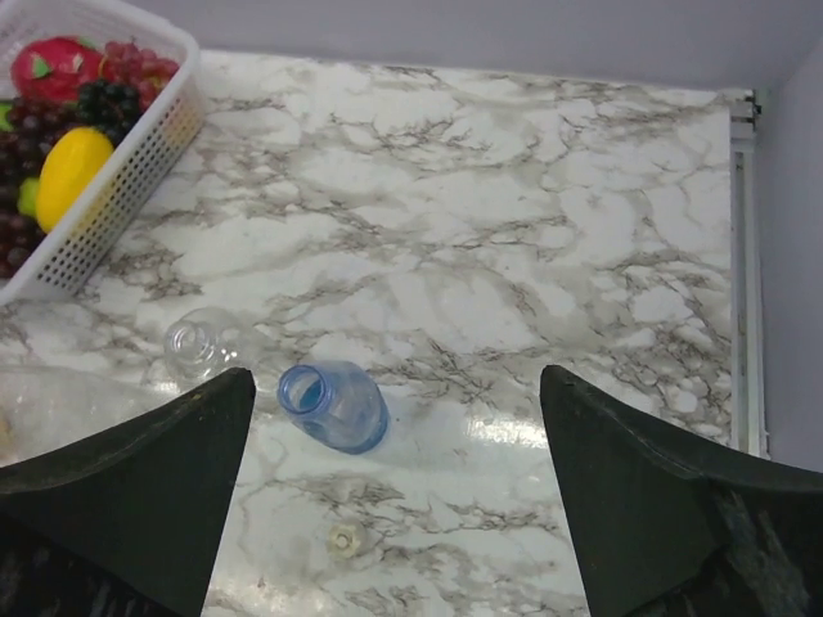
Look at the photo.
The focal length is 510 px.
[request] Which lies nearer to the arm's fingertips, the blue bottle near (x=337, y=405) or the colourless bottle near (x=207, y=342)?
[reply] blue bottle
[request] If we only count the gripper's forward direction, how far is the pale cap near (x=341, y=541) from the fingertips? Give it in millimeters. Roughly is fine. Leave out the unit.
[reply] 57
[request] Left or right: where is the pale cap near (x=341, y=541) relative to the jaws?
[reply] left
